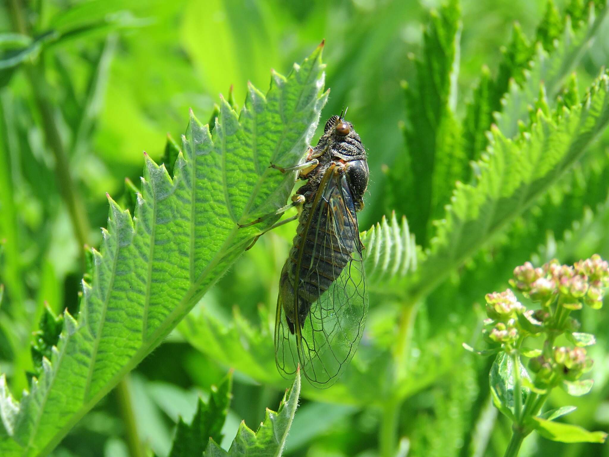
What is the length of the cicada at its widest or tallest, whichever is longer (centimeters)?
2.9 cm.
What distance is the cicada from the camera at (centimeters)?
10.2 cm.
